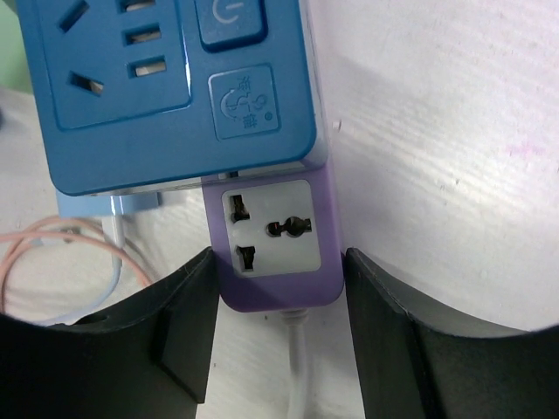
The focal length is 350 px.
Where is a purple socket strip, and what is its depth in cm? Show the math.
Pixel: (288, 291)
Opposite edges: (214, 252), (339, 231)
Apparent span = √((339 − 214)² + (252 − 231)²) = 127 px
Real span ≈ 4.8 cm
Distance from the camera = focal length × real span / apparent span = 350 × 4.8 / 127 = 13.2 cm
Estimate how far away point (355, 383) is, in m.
0.161
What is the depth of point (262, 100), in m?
0.083
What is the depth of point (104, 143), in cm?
9.0
